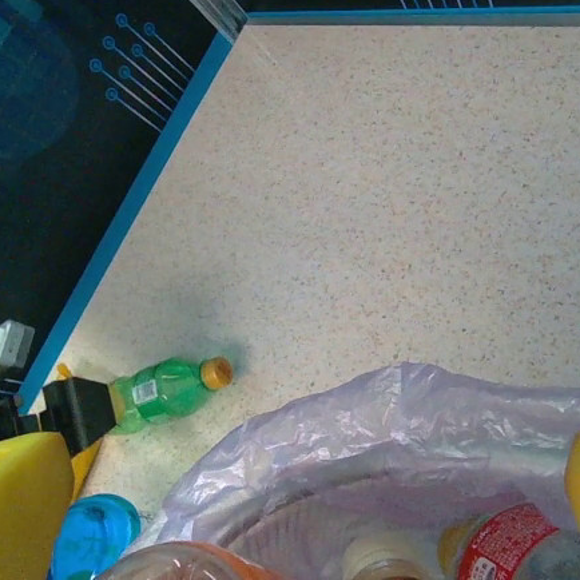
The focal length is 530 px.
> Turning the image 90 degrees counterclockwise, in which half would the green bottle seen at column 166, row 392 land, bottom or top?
Bottom.
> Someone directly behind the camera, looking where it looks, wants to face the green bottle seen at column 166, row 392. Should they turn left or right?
Left.
